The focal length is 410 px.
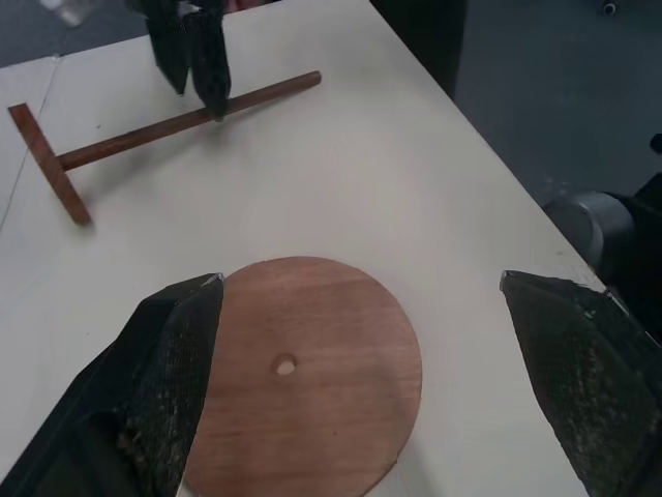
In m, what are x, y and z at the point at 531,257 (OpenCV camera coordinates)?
(0.122, 0.004, 0.249)

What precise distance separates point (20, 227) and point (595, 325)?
1.305 feet

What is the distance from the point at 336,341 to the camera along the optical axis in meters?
0.220

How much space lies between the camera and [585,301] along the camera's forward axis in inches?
2.88

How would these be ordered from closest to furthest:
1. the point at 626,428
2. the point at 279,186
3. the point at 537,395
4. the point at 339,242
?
the point at 626,428, the point at 537,395, the point at 339,242, the point at 279,186

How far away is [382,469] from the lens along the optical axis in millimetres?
182

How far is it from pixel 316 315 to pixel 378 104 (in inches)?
8.74

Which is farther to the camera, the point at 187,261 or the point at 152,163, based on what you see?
the point at 152,163

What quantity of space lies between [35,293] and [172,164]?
14.3cm

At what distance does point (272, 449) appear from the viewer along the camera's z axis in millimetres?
191

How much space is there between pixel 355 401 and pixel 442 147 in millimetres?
210

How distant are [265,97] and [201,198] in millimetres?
122

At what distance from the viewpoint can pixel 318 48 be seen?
44.4cm

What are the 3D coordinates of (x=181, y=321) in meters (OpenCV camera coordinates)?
(-0.027, 0.013, 0.074)

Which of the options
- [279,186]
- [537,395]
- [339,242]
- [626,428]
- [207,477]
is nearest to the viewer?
[626,428]

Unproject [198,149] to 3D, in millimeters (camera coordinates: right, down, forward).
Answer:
(-117, -89, 358)

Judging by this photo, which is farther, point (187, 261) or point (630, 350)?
point (187, 261)

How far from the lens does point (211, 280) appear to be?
0.093 metres

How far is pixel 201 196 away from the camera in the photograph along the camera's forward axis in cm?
32.1

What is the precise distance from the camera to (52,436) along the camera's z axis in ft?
0.174

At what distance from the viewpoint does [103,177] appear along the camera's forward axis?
352mm

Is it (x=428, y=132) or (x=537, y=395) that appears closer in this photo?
(x=537, y=395)

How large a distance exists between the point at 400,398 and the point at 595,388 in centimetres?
14.0
